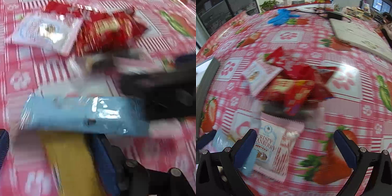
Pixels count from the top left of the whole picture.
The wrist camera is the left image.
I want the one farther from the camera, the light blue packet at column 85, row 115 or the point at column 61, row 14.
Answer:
point at column 61, row 14
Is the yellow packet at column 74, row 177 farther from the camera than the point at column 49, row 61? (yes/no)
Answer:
No
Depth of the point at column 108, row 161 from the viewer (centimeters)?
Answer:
8.7
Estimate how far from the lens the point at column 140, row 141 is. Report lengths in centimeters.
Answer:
13.5
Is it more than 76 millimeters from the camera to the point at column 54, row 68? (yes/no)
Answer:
Yes
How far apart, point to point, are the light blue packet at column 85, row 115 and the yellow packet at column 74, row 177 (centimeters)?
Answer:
4.2
